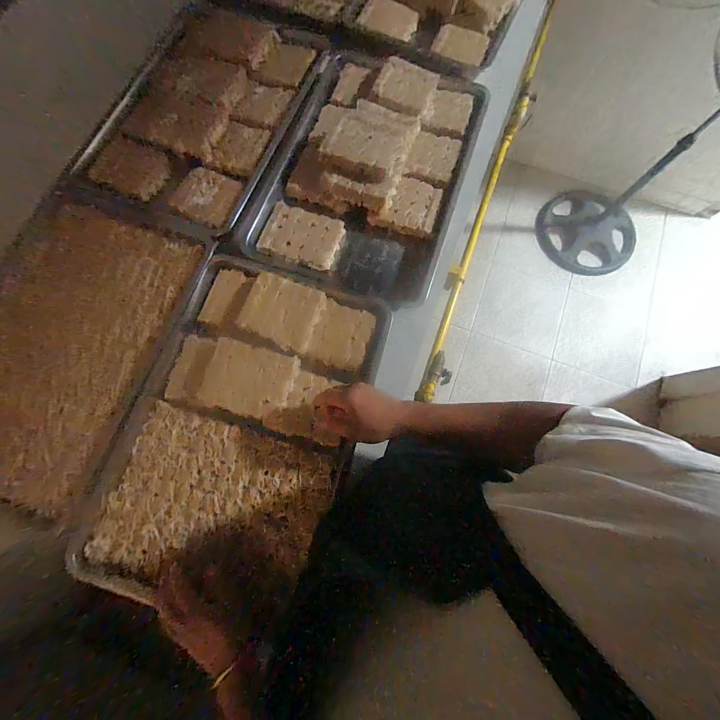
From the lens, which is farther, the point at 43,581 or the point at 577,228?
the point at 577,228

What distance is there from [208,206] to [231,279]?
174 millimetres

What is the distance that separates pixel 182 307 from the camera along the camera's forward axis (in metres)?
0.604

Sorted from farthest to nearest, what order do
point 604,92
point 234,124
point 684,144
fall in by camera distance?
point 604,92
point 684,144
point 234,124

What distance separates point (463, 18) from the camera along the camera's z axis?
30.16 inches

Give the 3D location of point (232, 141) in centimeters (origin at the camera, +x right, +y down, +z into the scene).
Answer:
(-28.2, -48.3, 67.5)

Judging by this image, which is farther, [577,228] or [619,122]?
[577,228]

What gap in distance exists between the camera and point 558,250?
164.7 centimetres

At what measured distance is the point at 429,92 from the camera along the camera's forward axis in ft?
2.235

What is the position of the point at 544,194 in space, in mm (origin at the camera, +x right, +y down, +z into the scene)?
(957, -857, 1583)

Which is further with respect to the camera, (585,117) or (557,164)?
(557,164)

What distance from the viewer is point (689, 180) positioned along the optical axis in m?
1.561

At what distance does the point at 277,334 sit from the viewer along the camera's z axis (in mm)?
563

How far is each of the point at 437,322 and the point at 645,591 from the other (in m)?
0.640

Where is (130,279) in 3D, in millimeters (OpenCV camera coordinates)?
(-458, -161, 608)

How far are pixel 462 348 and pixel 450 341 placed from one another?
66 millimetres

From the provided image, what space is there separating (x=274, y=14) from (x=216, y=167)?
0.396m

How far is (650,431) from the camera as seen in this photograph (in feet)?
0.960

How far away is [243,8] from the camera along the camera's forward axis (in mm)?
689

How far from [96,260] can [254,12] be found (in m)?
0.661

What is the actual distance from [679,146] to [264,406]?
1.729 m

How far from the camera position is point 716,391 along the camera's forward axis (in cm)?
115.7

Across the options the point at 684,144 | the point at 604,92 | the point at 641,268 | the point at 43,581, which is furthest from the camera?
the point at 641,268
